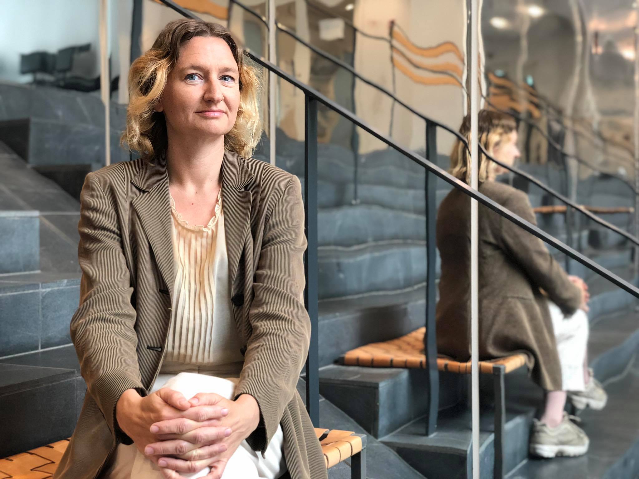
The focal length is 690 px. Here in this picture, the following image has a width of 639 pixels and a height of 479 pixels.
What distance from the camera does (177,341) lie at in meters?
1.31

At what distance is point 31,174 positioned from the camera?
312cm

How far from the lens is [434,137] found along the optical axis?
230 cm

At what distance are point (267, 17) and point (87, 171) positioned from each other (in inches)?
40.2

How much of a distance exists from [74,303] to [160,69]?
3.47 feet

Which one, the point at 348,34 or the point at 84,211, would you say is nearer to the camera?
the point at 84,211

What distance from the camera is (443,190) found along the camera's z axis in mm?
2270

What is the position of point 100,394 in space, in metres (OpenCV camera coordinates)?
(-0.36, 0.26, 1.15)

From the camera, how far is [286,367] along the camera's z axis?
48.6 inches

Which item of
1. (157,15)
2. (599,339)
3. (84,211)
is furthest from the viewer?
(157,15)

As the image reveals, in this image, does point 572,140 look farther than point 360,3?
Yes

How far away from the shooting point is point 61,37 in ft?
11.8

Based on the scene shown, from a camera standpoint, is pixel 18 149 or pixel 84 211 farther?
pixel 18 149

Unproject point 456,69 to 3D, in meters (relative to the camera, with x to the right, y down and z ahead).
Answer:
(0.45, -0.56, 2.27)

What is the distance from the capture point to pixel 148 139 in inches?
56.3

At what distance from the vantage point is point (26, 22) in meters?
3.67

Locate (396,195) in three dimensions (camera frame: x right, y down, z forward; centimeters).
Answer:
(27, -15, 244)

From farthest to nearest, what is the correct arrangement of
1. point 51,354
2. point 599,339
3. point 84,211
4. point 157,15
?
point 157,15 > point 599,339 > point 51,354 > point 84,211

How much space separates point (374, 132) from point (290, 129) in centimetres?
100

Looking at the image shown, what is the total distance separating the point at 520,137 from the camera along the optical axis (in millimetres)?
2998

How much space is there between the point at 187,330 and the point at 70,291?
969 millimetres

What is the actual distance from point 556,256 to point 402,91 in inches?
30.6

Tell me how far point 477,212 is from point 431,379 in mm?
556
